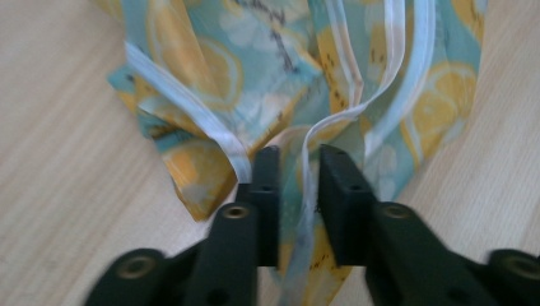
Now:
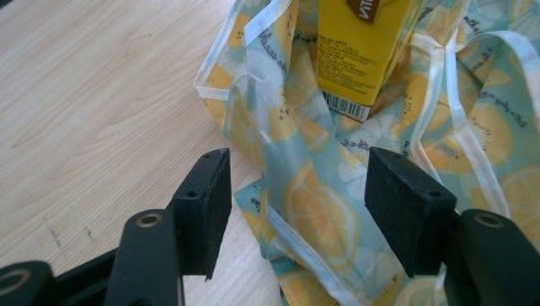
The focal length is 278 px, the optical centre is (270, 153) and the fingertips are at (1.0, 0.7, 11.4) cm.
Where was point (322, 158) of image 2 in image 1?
[201, 12]
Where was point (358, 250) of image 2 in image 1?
[241, 93]
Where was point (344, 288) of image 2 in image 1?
[224, 128]
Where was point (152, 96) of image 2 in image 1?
out of view
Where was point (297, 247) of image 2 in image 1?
[167, 90]
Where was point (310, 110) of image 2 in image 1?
out of view
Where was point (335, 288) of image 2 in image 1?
[214, 128]
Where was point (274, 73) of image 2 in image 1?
out of view
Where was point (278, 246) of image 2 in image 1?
[152, 109]
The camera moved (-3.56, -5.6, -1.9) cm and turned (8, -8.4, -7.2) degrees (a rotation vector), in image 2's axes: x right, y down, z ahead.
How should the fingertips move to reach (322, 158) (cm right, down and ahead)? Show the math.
Match in image 1: (201, 12)
Lens distortion: small
Corrected for the turn = (201, 12) rotated by (-8, 8.4, 7.2) degrees = (260, 56)
Shift in y = 56 - 158 = -102 px
Pixels from centre = 56 - 153 = -97 px
Depth = (focal length × move down - pixels from centre × move ahead) / shift = (278 × (-5.6) - (-97) × (-1.9)) / (-102) = (-1556.8 - 184.3) / (-102) = -1741.1 / (-102) = 17.1 cm
Right of the camera = (x - centre x) × depth / focal length = (322 - 270) × 17.1 / 278 = 3.2 cm
Down from the camera = (y - centre y) × depth / focal length = (158 - 153) × 17.1 / 278 = 0.3 cm
Offset = (right, down, depth) - fingertips = (3.2, 0.3, 17.1) - (1.0, 0.7, 11.4) = (2.2, -0.4, 5.7) cm
Between the fingers? no
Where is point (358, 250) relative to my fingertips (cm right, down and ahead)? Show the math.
Match in image 1: (241, 93)
Lens distortion: small
Corrected for the turn = (241, 93) rotated by (-8, 8.4, 7.2) degrees = (287, 132)
Shift in y = 132 - 250 = -118 px
Pixels from centre = 132 - 153 = -21 px
Depth = (focal length × move down - pixels from centre × move ahead) / shift = (278 × (-5.6) - (-21) × (-1.9)) / (-118) = (-1556.8 - 39.9) / (-118) = -1596.7 / (-118) = 13.5 cm
Right of the camera = (x - centre x) × depth / focal length = (358 - 270) × 13.5 / 278 = 4.3 cm
Down from the camera = (y - centre y) × depth / focal length = (250 - 153) × 13.5 / 278 = 4.7 cm
Offset = (right, down, depth) - fingertips = (4.3, 4.7, 13.5) - (1.0, 0.7, 11.4) = (3.3, 4.0, 2.1) cm
Between the fingers? no
